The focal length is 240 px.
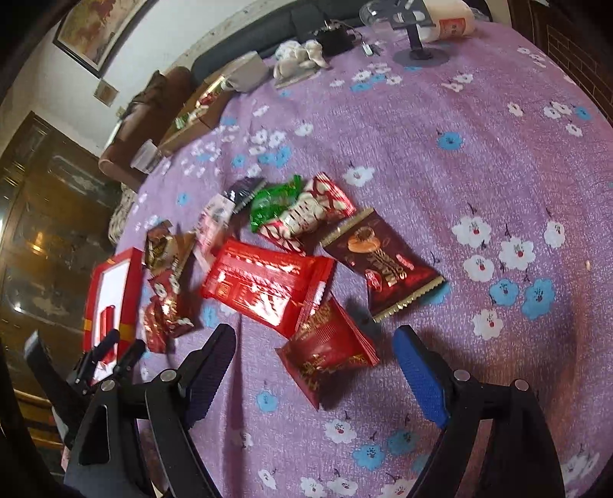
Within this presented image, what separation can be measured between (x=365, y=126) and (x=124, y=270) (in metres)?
0.452

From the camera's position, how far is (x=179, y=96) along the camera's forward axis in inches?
44.37

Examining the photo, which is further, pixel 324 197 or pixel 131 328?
pixel 131 328

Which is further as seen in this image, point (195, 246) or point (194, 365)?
point (195, 246)

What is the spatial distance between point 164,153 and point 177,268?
0.366 m

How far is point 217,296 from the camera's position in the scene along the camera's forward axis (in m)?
0.191

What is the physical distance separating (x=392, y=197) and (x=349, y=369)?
0.399 ft

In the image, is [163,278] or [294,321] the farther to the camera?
[163,278]

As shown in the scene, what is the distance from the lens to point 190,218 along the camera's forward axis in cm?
27.9

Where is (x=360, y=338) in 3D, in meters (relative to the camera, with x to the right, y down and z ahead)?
(0.026, 0.040, 0.122)

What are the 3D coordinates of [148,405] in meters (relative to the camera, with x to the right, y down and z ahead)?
(-0.052, 0.045, 0.051)

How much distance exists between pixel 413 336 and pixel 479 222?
9.2 centimetres

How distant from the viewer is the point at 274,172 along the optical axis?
0.738 feet

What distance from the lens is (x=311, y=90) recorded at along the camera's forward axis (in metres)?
0.265

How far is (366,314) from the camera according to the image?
143 mm

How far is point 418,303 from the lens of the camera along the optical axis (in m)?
0.130

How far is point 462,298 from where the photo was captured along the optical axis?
4.64 inches
